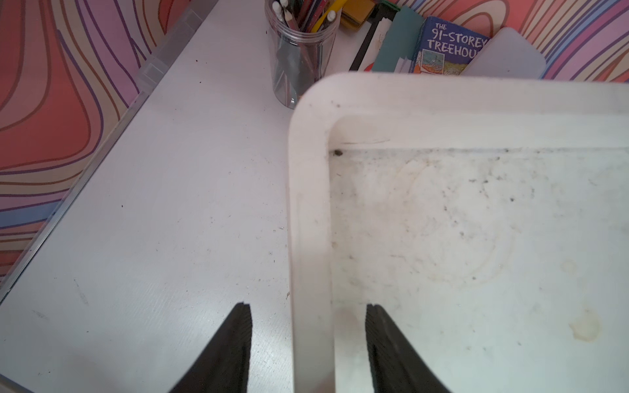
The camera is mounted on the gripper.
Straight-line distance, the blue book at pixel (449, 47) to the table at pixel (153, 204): 52 centimeters.
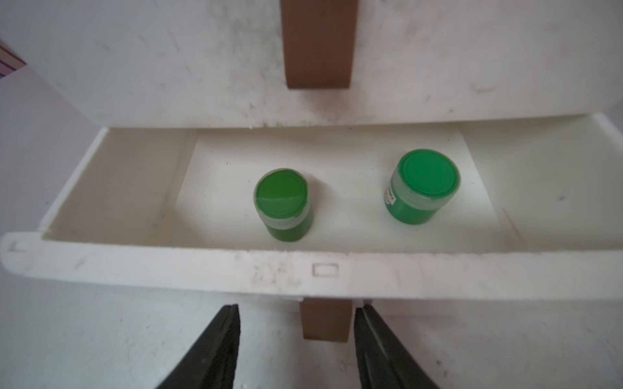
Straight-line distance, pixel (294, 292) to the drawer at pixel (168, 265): 5 centimeters.
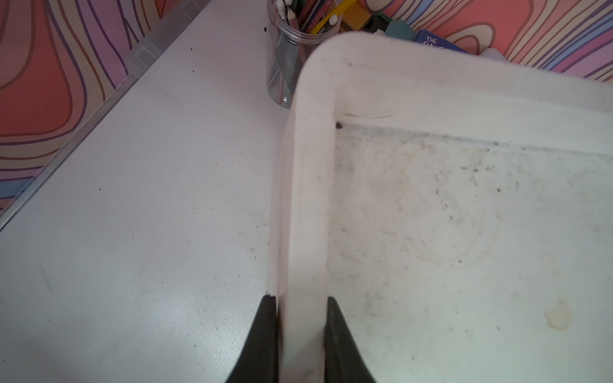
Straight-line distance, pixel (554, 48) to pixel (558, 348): 43 centimeters.
